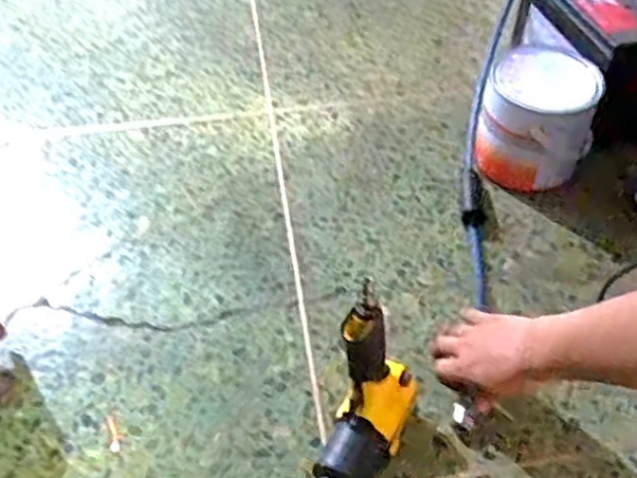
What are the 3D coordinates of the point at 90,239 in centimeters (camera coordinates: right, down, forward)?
(-30.9, 0.1, 94.7)

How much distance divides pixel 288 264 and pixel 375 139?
0.896ft

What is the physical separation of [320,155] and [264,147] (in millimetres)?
86

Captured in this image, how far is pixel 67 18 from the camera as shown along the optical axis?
1274 millimetres

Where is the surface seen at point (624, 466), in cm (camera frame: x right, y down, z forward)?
(33.2, 24.7, 71.1)

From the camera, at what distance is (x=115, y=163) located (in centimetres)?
103.4

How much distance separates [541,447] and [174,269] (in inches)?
19.97

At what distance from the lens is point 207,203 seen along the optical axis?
98.0 centimetres

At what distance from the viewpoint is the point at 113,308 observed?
87.3 centimetres

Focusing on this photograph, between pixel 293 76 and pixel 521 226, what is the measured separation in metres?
0.468

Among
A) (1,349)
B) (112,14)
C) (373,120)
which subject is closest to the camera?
(1,349)

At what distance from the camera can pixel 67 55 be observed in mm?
1204

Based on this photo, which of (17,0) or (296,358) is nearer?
(296,358)

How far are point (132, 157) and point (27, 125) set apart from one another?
0.187 meters

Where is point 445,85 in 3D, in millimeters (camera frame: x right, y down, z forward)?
(215, -257, 1143)

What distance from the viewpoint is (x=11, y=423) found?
77.3 cm

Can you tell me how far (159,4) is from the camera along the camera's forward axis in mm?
1314

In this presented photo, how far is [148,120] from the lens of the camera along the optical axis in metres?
1.097

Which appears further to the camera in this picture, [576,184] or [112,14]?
[112,14]

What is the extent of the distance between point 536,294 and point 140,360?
50.3 cm

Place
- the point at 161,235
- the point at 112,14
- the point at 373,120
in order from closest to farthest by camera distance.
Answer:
the point at 161,235
the point at 373,120
the point at 112,14

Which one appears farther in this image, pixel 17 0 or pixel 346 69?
pixel 17 0

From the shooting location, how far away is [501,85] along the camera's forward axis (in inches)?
35.75
